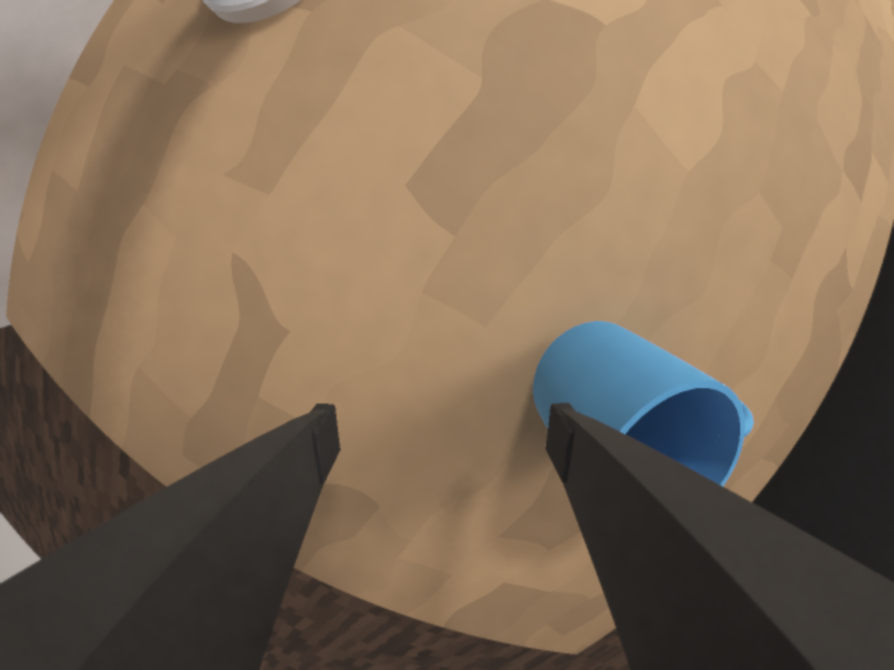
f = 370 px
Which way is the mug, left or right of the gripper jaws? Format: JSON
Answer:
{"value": "right"}
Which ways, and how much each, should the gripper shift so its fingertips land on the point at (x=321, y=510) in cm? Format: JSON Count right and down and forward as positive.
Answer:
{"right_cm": -8.9, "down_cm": 11.8, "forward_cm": 9.3}
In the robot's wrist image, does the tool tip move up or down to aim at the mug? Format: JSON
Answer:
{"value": "up"}
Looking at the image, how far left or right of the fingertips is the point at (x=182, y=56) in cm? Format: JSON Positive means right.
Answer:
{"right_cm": -17.6}
